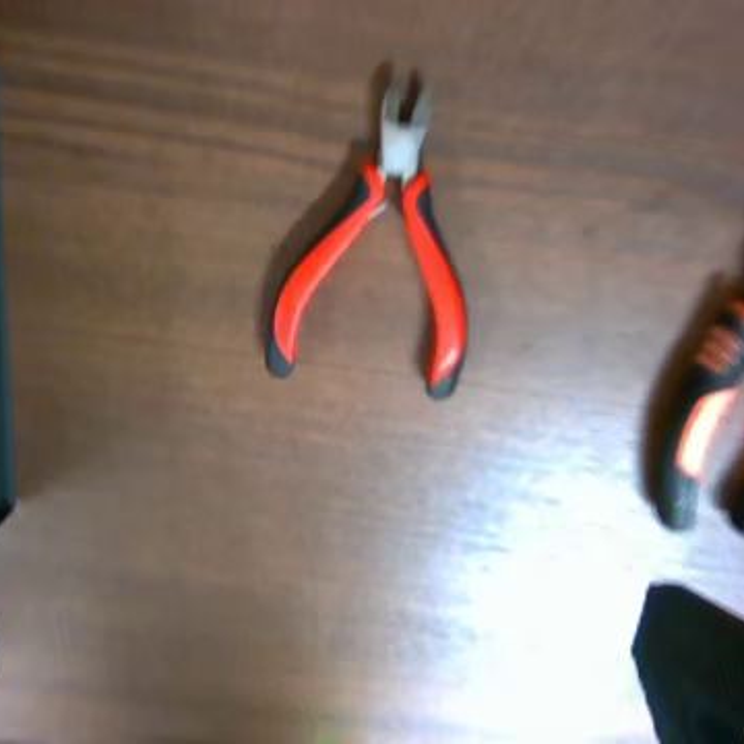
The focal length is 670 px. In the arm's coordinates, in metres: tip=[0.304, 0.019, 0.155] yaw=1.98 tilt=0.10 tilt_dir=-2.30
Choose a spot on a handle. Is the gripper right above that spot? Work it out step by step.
Handle: pixel (416, 203)
Going straight down, the gripper lands at: (334, 316)
Offset right in the picture ≈ 0.026 m
Offset up in the picture ≈ 0.043 m
Picture right, in the arm's axes = (cos(yaw), sin(yaw)) = (cos(1.98), sin(1.98)) = (-0.398, 0.917)
Picture up, in the arm's axes = (-sin(yaw), cos(yaw)) = (-0.917, -0.398)
Move = offset right × picture right + offset up × picture up = 0.026 × (-0.398, 0.917) + 0.043 × (-0.917, -0.398) = (-0.050, 0.007) m
New position = tip + move = (0.304, 0.019) + (-0.050, 0.007) = (0.254, 0.026) m
Length of the move = √((-0.050)² + 0.007²) = 0.050 m
Lined up (within 0.02 m)? 0.050 ≥ 0.02, so no
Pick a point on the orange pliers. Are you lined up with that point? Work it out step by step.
Orange pliers: pixel (404, 133)
Going straight down, the gripper lands at: (334, 316)
Offset right in the picture ≈ 0.022 m
Offset up in the picture ≈ 0.065 m
Picture right, in the arm's axes = (cos(yaw), sin(yaw)) = (cos(1.98), sin(1.98)) = (-0.398, 0.917)
Picture up, in the arm's axes = (-sin(yaw), cos(yaw)) = (-0.917, -0.398)
Move = offset right × picture right + offset up × picture up = 0.022 × (-0.398, 0.917) + 0.065 × (-0.917, -0.398) = (-0.068, -0.006) m
New position = tip + move = (0.304, 0.019) + (-0.068, -0.006) = (0.236, 0.013) m
Length of the move = √((-0.068)² + (-0.006)²) = 0.068 m
Lined up (within 0.02 m)? 0.068 ≥ 0.02, so no
